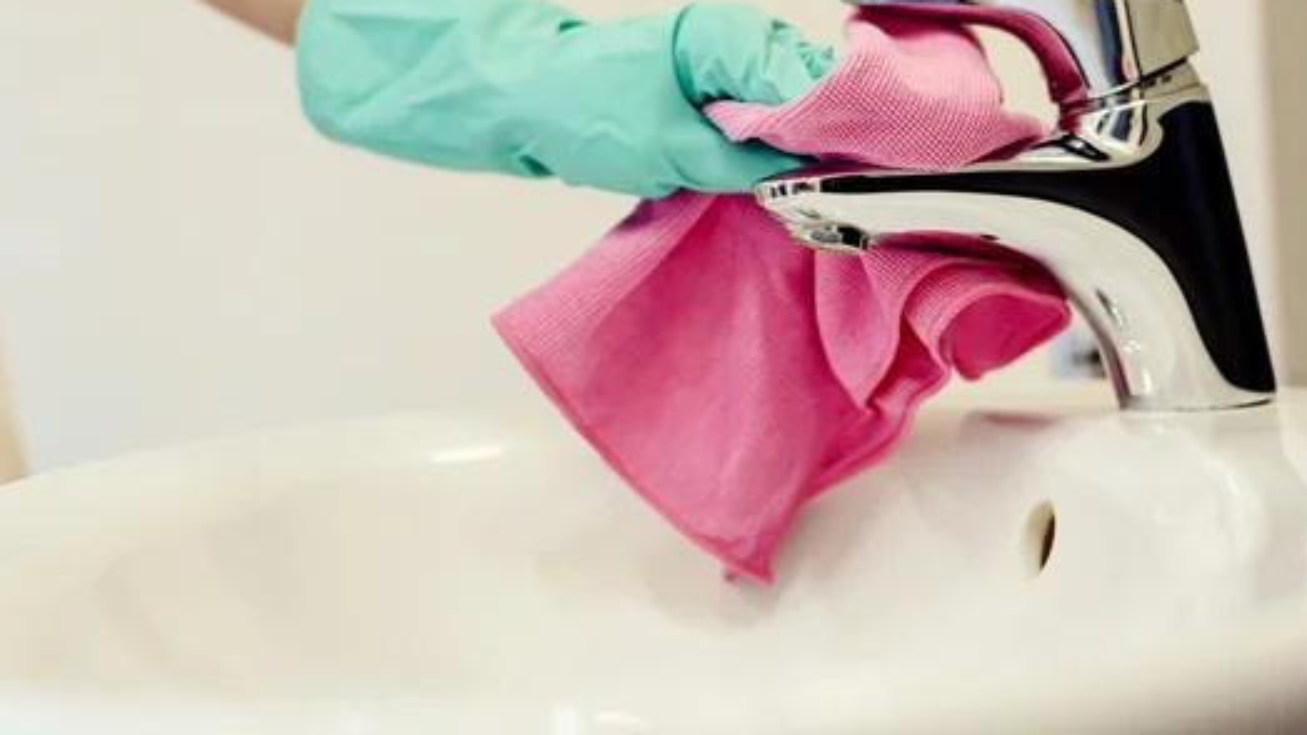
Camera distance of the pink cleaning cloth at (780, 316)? about 79.4 centimeters
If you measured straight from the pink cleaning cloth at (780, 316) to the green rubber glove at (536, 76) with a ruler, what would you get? about 11.6 centimeters
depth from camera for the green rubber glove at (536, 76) about 78.7 centimeters
